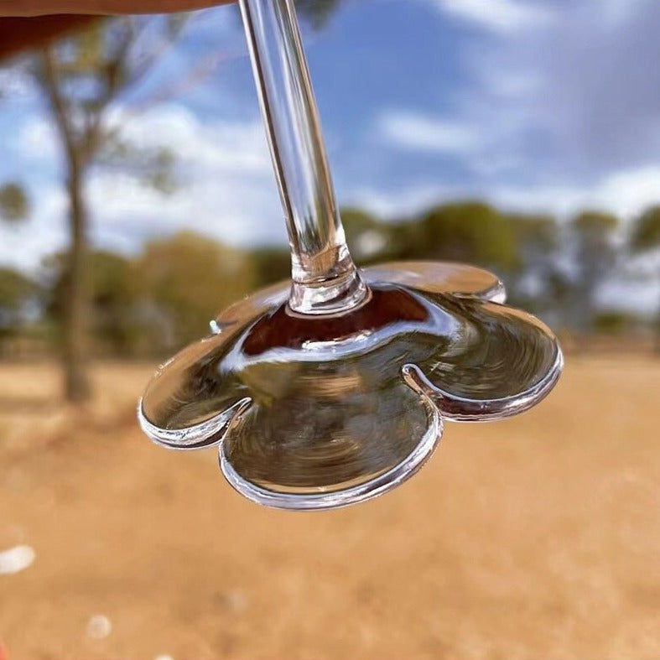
How much distance separates the camera from the glass foot at (350, 382)? (Unit: m)
0.215 metres.
What size is the glass foot at (350, 382) along its longest edge? (Unit: m)
0.072 metres.
